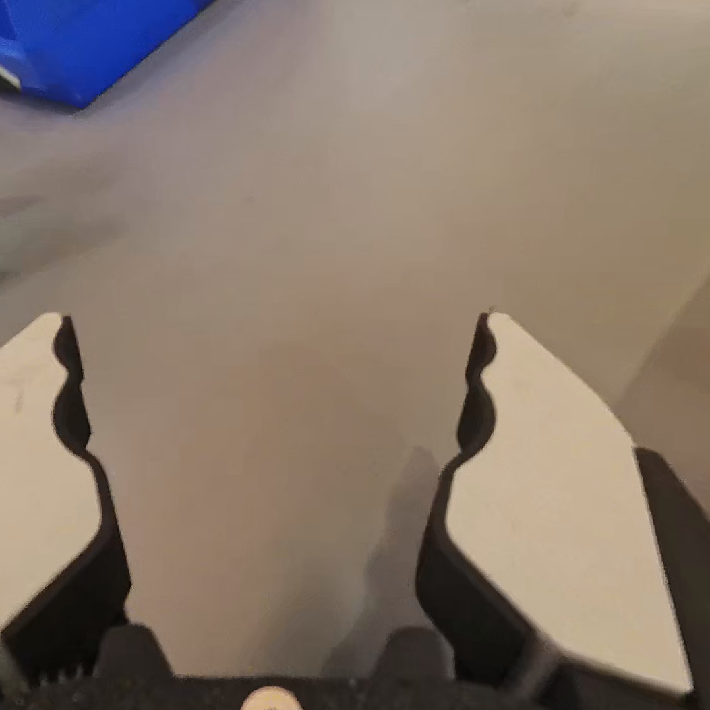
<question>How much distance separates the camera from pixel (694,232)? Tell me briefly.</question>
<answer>About 21.9 cm.</answer>
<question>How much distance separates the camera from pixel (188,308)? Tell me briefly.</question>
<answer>About 24.1 cm.</answer>
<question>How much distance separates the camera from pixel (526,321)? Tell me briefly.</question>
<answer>About 20.9 cm.</answer>
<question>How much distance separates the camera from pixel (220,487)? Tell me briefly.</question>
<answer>About 18.9 cm.</answer>
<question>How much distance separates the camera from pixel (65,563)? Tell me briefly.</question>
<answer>About 6.3 cm.</answer>
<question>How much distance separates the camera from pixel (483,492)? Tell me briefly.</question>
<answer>About 8.1 cm.</answer>
